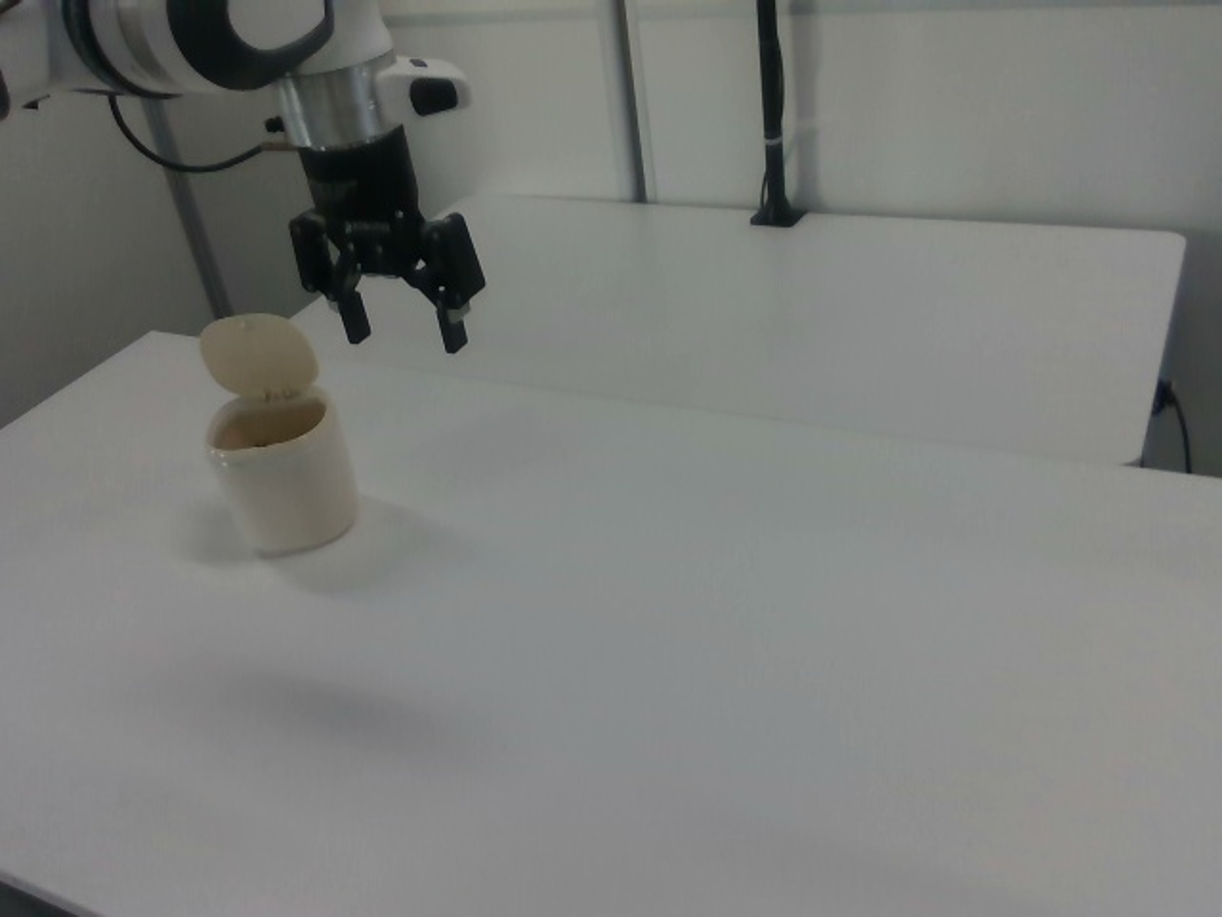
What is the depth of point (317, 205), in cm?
81.5
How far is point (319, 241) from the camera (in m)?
0.872
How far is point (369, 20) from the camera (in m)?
0.757
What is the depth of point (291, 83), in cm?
75.3
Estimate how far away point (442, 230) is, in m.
0.808
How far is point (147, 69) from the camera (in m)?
0.684
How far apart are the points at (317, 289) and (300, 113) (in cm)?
16.2
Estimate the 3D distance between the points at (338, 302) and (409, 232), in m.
0.108
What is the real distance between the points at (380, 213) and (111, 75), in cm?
18.6
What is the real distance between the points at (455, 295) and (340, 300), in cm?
11.5
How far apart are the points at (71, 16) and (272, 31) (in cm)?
12.4
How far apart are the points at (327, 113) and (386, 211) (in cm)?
7.8
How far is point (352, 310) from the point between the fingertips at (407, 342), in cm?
5.0
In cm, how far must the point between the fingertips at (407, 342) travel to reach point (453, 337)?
5.2
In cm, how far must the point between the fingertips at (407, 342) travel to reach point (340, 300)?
6.0
